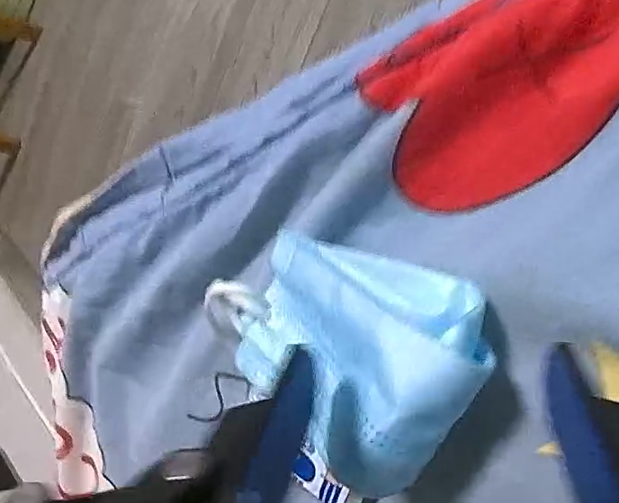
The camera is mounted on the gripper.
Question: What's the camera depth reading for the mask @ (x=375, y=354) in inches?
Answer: 5.0 inches

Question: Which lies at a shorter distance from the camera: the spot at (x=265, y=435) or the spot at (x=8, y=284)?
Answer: the spot at (x=265, y=435)

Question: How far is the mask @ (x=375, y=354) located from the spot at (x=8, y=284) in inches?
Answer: 41.6 inches

